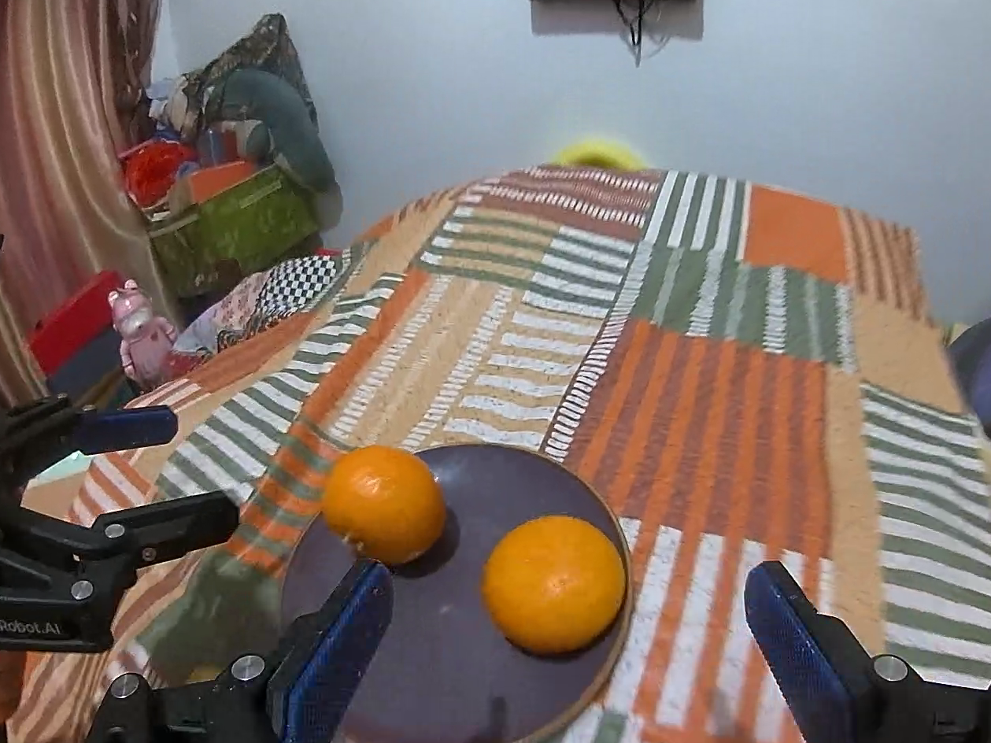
(1) Which is farther away in this picture, the orange seen at <551, 585> or the patchwork cloth seen at <726, 350>?
a: the orange b: the patchwork cloth
Solution: b
(2) width of the orange seen at <551, 585>?
a: 0.064 m b: 0.030 m
Solution: a
(3) Estimate the real-world distance between the orange seen at <551, 585> and the patchwork cloth seen at <726, 350>.
a: 0.251 m b: 0.354 m c: 0.498 m d: 0.178 m
Solution: a
